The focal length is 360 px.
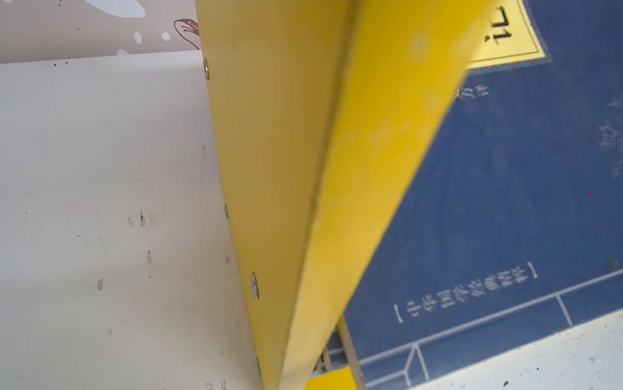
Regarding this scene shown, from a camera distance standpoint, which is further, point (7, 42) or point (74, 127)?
point (7, 42)

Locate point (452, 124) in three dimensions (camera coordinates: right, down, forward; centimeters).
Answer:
(5.2, -2.3, 14.1)

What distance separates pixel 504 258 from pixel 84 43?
0.475m

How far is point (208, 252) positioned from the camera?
302 millimetres

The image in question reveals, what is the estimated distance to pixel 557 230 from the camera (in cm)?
13.0

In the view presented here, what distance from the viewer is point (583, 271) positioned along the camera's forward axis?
0.123m

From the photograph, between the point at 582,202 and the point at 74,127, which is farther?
the point at 74,127

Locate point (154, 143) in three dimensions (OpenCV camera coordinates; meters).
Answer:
(-0.154, -0.045, 0.362)

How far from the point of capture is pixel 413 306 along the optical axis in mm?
109

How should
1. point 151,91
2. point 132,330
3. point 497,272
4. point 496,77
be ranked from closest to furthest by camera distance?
point 497,272
point 496,77
point 132,330
point 151,91

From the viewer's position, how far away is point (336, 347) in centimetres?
10.4

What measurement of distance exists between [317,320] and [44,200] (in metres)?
0.331

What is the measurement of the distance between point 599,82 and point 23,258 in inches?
14.84

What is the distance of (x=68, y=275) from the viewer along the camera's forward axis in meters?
0.277

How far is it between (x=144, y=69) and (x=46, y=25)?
0.341 ft

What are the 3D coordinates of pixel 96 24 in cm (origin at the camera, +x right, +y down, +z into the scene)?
(-23.6, -17.2, 41.6)

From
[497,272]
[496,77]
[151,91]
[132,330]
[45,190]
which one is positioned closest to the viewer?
[497,272]

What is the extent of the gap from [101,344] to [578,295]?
0.282 metres

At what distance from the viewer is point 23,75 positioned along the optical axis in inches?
15.47

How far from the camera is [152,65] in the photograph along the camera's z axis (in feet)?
1.393

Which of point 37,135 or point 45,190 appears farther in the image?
point 37,135

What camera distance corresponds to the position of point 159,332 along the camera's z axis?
260mm

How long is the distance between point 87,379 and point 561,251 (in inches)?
11.11
